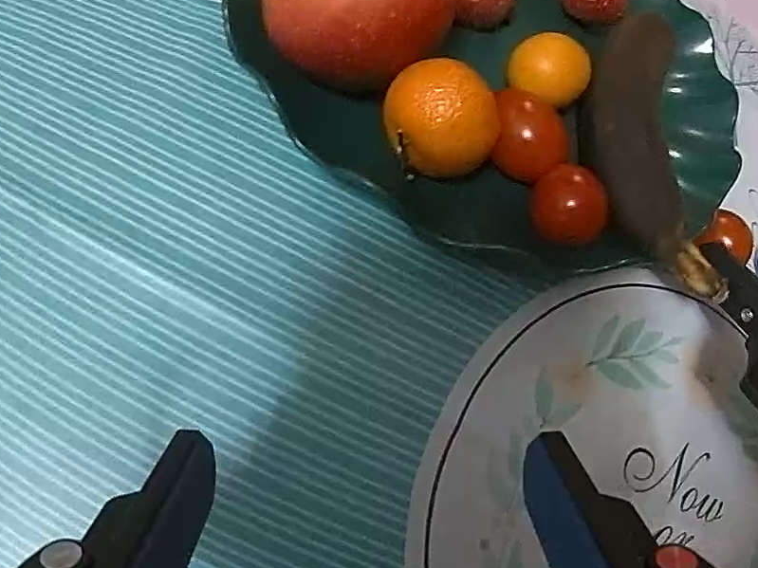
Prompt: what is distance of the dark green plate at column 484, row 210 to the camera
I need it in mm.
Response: Roughly 195 mm from the viewpoint.

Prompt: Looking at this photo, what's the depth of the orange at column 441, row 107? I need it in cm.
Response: The camera is 16.9 cm from the orange at column 441, row 107.

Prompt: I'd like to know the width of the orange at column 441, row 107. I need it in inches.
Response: I'd estimate 1.4 in.

